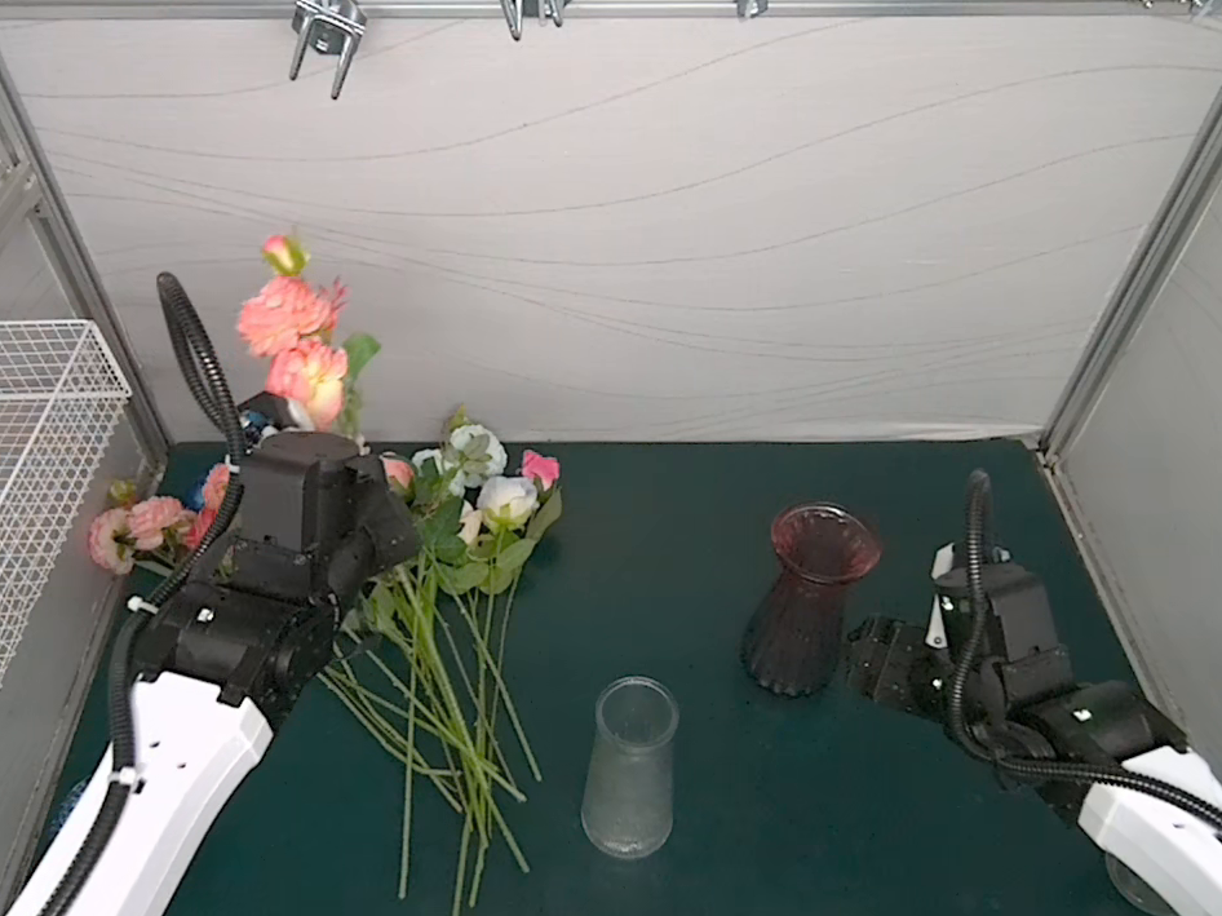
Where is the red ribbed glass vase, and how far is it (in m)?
(797, 654), 0.950 m
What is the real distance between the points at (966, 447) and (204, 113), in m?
0.99
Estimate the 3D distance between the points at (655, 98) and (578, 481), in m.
0.45
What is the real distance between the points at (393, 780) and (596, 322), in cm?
58.2
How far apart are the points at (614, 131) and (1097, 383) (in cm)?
69.2
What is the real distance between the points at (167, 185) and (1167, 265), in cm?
109.2
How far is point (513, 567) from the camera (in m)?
1.10
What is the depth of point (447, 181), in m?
0.99
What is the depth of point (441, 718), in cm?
95.9
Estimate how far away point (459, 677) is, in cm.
99.1
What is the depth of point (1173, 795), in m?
0.52
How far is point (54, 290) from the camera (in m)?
1.05
